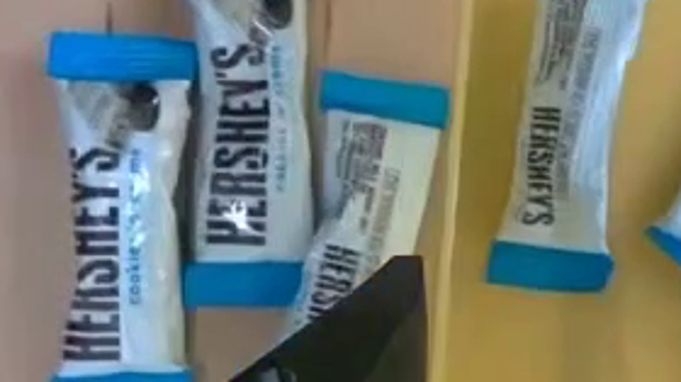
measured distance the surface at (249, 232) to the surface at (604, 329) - 0.098 metres
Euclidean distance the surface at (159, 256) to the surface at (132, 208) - 0.013 metres
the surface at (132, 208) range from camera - 0.201 metres
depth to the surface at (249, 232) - 0.203 metres
